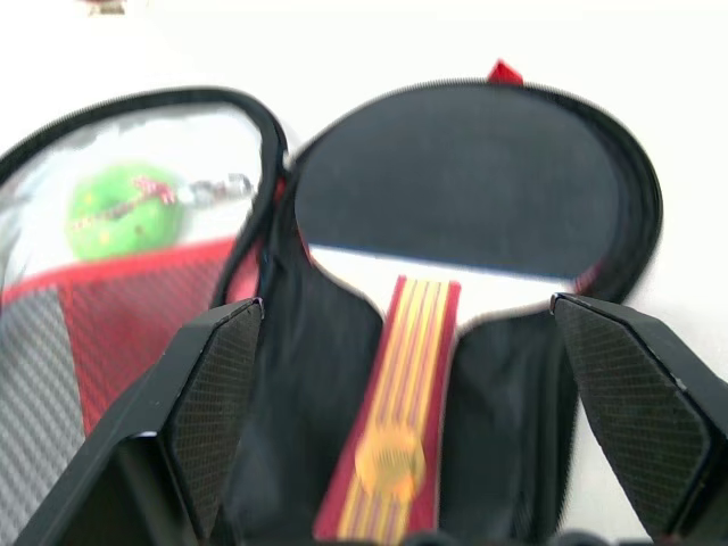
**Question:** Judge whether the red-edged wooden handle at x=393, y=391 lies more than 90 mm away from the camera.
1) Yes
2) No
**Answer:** 1

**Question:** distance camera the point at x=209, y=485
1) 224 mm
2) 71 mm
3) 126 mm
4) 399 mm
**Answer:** 2

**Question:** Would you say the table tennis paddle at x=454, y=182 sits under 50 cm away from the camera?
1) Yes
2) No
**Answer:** 1

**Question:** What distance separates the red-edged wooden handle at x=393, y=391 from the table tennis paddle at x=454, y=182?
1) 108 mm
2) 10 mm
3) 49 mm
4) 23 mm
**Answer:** 1

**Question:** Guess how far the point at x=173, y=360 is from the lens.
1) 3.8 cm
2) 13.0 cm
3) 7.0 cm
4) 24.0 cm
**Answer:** 3

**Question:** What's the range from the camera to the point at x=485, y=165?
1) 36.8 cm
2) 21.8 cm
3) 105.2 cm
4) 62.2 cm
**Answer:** 2

